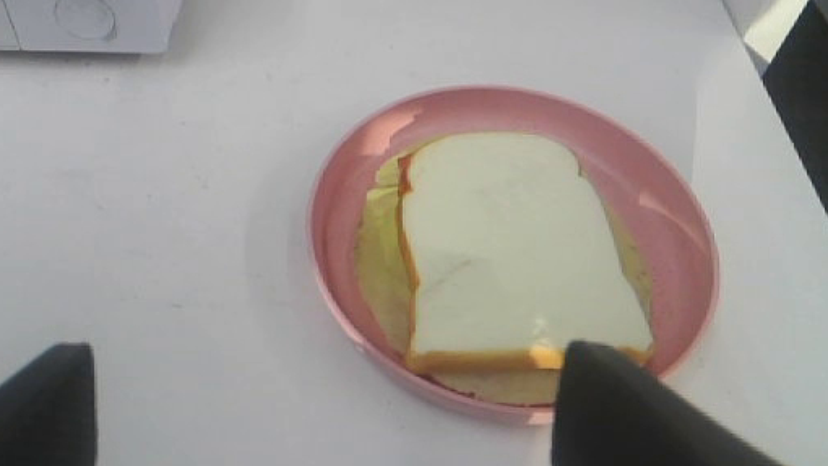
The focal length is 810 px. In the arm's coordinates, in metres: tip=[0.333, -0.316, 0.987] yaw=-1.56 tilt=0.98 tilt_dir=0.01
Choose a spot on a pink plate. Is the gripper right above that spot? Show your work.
Pink plate: at (661, 213)
Spot straight below the gripper: below the image
Gap right in the image ≈ 0.194 m
Gap up in the image ≈ 0.201 m
Image right, in the arm's axes = (cos(yaw), sin(yaw)) = (cos(-1.56), sin(-1.56)) = (0.011, -1.000)
Image up, in the arm's axes = (-sin(yaw), cos(yaw)) = (1.000, 0.011)
Move = gap right · image right + gap up · image up = 0.194 · (0.011, -1.000) + 0.201 · (1.000, 0.011) = (0.203, -0.192) m
Goal = tip + move = (0.333, -0.316) + (0.203, -0.192) = (0.536, -0.508) m
Length of the move = √(0.203² + (-0.192)²) = 0.279 m
Lined up (within 0.02 m)? 0.279 ≥ 0.02, so no
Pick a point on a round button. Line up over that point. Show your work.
Round button: at (85, 17)
Spot straight below the gripper: below the image
Gap right in the image ≈ -0.137 m
Gap up in the image ≈ 0.330 m
Image right, in the arm's axes = (cos(yaw), sin(yaw)) = (cos(-1.56), sin(-1.56)) = (0.011, -1.000)
Image up, in the arm's axes = (-sin(yaw), cos(yaw)) = (1.000, 0.011)
Move = gap right · image right + gap up · image up = -0.137 · (0.011, -1.000) + 0.330 · (1.000, 0.011) = (0.328, 0.141) m
Goal = tip + move = (0.333, -0.316) + (0.328, 0.141) = (0.661, -0.175) m
Length of the move = √(0.328² + 0.141²) = 0.357 m
Lined up to begin with (within 0.02 m)? 0.357 ≥ 0.02, so no
